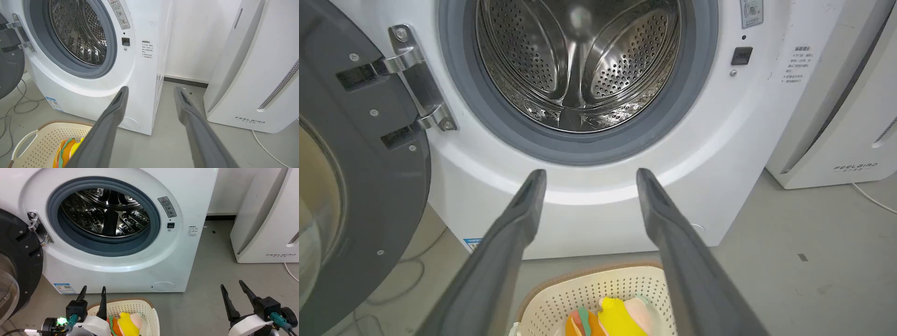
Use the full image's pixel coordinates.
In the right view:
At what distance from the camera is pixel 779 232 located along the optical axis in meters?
0.611

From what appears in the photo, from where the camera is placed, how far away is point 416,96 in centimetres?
30.0

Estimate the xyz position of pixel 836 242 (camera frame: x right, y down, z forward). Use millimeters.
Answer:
(642, 215, 571)

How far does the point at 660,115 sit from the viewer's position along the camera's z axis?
355 millimetres

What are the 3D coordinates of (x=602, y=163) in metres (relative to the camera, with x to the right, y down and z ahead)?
(0.011, 0.003, 0.398)

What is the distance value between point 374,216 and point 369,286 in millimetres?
116

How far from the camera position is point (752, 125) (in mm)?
333

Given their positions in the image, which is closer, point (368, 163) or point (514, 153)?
point (368, 163)

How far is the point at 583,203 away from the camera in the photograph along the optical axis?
1.420 ft

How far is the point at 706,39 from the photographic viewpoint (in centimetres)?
27.2

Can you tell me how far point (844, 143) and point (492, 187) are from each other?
33.87 inches

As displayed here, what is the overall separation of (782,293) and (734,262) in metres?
0.110

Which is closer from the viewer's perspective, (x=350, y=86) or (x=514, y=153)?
(x=350, y=86)

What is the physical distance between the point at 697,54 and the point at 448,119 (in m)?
0.351

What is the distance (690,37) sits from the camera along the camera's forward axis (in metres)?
0.286

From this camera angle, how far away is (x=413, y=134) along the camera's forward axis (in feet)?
0.929

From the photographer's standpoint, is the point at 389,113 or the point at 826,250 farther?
the point at 826,250

